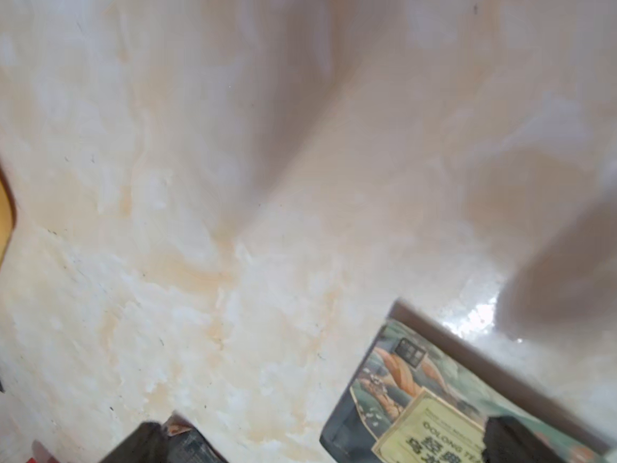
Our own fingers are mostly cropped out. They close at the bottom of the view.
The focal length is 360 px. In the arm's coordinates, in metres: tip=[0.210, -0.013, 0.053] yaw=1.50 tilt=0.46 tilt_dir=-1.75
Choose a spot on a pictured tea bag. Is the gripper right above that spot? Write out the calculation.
Pictured tea bag: pixel (435, 444)
Where the gripper would land: (382, 339)
Error right in the image ≈ 0.024 m
Error up in the image ≈ -0.040 m
Image right, in the arm's axes = (cos(yaw), sin(yaw)) = (cos(1.50), sin(1.50)) = (0.071, 0.997)
Image up, in the arm's axes = (-sin(yaw), cos(yaw)) = (-0.997, 0.071)
Move = error right × image right + error up × image up = 0.024 × (0.071, 0.997) + (-0.040) × (-0.997, 0.071) = (0.042, 0.021) m
New position = tip + move = (0.210, -0.013) + (0.042, 0.021) = (0.252, 0.008) m
Distance to move = √(0.042² + 0.021²) = 0.047 m
Lined up (within 0.02 m)? 0.047 ≥ 0.02, so no
